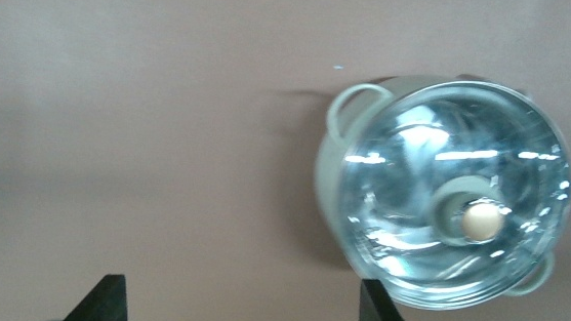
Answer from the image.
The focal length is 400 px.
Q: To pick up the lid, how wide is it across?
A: The breadth of the lid is about 230mm.
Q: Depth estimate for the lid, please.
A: The distance between the lens and the lid is 359mm.
